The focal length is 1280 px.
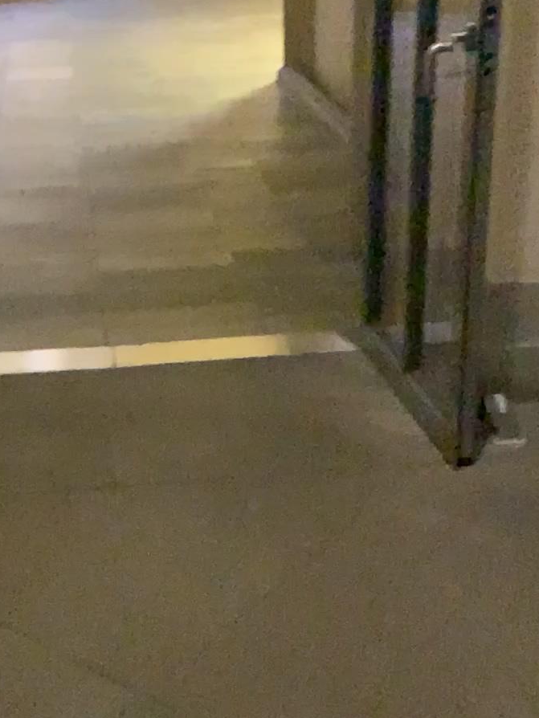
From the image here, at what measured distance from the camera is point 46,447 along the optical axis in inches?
129

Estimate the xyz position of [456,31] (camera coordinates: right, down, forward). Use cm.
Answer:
(47, -81, 318)

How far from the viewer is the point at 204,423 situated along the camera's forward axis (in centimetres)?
341

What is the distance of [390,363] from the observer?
3.57 meters

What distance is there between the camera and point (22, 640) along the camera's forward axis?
8.27ft

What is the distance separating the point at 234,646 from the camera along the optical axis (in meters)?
2.51

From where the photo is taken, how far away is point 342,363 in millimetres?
3779

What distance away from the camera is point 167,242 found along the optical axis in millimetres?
4793

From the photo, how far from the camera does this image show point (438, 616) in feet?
8.53

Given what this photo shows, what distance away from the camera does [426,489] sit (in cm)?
309

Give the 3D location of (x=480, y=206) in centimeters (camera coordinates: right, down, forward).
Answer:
(55, -40, 336)
